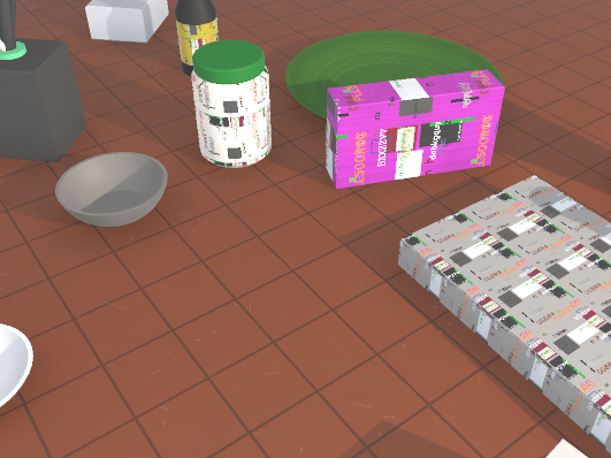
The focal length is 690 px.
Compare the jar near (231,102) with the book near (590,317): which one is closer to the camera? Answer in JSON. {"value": "book"}
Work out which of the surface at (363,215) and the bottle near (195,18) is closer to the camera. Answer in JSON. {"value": "surface at (363,215)"}
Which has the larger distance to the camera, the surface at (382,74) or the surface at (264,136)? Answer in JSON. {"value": "surface at (382,74)"}
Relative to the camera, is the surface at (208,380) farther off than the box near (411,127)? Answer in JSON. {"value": false}
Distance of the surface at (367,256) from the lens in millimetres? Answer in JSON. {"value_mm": 587}
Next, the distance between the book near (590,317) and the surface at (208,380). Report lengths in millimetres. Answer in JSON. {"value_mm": 276}
